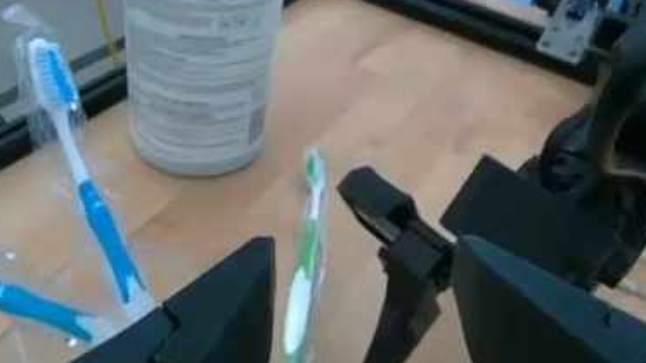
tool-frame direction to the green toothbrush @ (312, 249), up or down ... down
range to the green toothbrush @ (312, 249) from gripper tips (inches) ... 10.5
